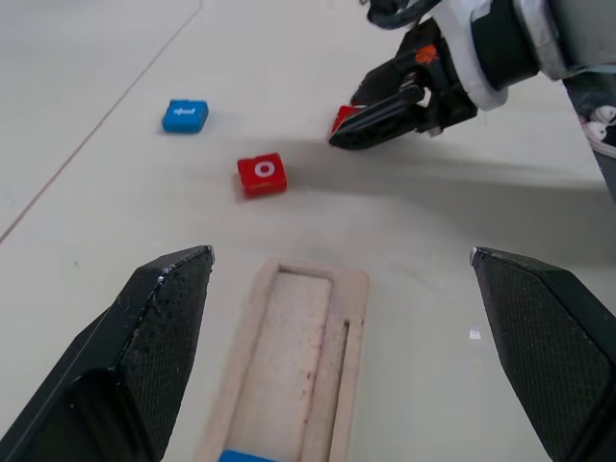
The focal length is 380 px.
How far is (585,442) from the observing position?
6.3cm

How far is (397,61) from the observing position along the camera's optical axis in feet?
0.810

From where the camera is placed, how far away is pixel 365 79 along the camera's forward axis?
0.287 meters

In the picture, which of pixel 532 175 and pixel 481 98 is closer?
pixel 481 98

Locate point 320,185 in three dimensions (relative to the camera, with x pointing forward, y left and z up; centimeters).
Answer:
(26.1, -0.9, 3.2)

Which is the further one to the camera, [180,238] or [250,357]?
[180,238]

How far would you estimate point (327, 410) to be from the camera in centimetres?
16.7

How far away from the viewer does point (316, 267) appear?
8.53 inches

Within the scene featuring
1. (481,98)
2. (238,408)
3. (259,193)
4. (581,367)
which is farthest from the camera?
(259,193)

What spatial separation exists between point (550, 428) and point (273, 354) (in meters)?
0.132

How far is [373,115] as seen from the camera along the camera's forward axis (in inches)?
10.02

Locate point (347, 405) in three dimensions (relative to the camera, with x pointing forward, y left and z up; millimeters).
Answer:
(167, -18, -77)

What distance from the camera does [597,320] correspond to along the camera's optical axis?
0.064 meters

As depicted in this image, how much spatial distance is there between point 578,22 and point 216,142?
0.232m

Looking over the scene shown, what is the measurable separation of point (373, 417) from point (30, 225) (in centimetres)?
23.8

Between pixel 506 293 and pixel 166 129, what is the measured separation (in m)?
0.283

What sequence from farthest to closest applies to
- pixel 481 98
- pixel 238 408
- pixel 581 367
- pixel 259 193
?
pixel 259 193
pixel 481 98
pixel 238 408
pixel 581 367

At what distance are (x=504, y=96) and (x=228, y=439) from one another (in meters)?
0.236

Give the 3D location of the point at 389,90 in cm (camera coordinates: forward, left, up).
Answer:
(26.7, -5.7, 10.0)

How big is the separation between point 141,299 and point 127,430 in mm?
22

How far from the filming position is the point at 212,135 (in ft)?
0.976

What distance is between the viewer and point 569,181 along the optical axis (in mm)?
263

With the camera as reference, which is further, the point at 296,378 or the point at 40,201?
the point at 40,201
